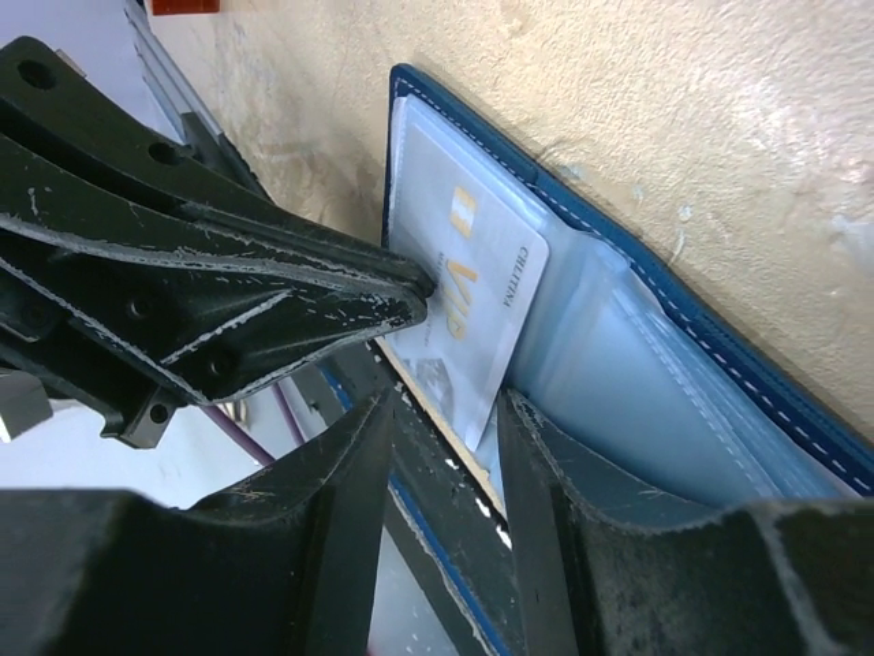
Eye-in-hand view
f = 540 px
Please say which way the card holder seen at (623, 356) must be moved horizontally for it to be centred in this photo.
left
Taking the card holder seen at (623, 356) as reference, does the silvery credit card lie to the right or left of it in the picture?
left
